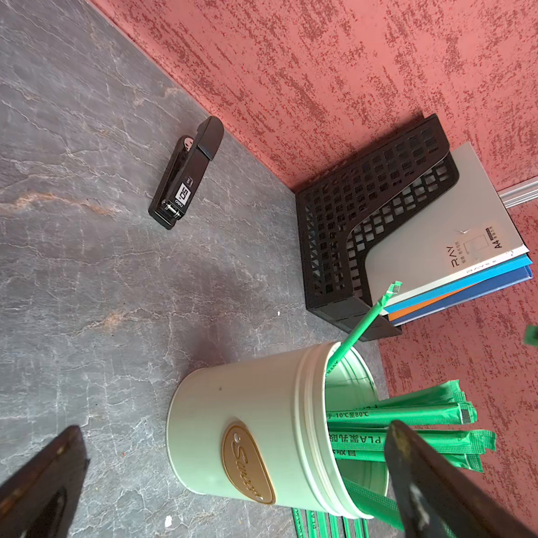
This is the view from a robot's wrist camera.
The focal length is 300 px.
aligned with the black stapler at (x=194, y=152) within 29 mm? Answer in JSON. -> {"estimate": false}
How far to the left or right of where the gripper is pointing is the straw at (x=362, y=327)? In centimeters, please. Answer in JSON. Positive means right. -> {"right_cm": 9.3}
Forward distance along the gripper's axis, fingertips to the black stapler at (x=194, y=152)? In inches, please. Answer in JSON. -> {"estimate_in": 12.1}
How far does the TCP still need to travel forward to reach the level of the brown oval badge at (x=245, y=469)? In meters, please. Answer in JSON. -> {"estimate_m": 0.067}
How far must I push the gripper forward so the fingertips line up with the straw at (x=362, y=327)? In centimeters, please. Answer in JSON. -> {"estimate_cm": 11.6}
